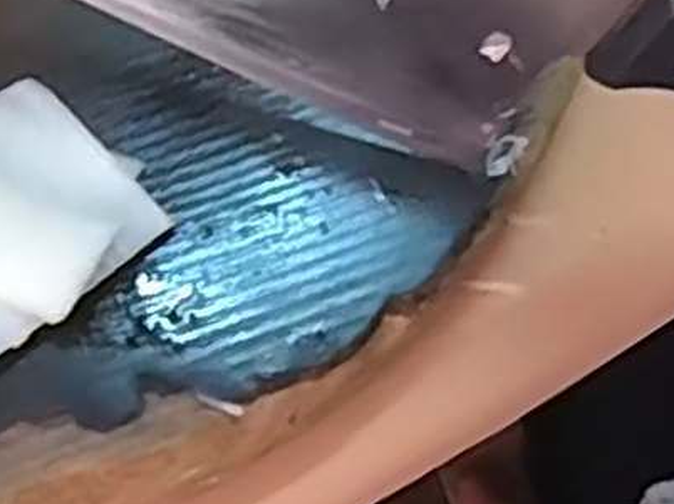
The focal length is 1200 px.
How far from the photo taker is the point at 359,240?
0.26 m

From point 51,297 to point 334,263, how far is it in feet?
0.20

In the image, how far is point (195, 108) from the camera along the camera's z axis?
0.26m

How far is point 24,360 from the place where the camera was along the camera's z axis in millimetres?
243

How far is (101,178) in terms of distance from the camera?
252mm

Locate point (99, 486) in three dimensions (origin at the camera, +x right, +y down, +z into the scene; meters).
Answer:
(-0.048, 0.047, 0.243)

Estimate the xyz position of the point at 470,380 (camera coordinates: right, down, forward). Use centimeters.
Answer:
(3.2, 3.1, 29.7)

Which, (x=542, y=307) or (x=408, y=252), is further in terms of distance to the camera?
(x=542, y=307)

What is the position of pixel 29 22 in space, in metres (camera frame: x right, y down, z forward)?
(-0.069, -0.052, 0.265)

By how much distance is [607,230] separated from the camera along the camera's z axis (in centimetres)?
30.0

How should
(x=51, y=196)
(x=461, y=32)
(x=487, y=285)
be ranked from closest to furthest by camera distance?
(x=461, y=32)
(x=51, y=196)
(x=487, y=285)

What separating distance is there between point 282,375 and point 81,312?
43mm

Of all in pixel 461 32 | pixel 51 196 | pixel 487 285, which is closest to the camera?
pixel 461 32

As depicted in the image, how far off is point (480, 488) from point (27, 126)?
0.61m

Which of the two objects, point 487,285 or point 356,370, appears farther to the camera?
point 487,285

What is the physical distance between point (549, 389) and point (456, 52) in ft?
0.35

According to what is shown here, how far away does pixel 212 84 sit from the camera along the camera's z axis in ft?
0.87

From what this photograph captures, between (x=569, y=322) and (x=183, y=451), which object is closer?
(x=183, y=451)

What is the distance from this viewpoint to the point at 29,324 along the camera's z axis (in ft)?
0.79

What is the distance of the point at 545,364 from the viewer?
30.0cm

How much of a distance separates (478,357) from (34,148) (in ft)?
0.39

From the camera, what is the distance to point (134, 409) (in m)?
0.24

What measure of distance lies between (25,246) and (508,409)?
126 millimetres
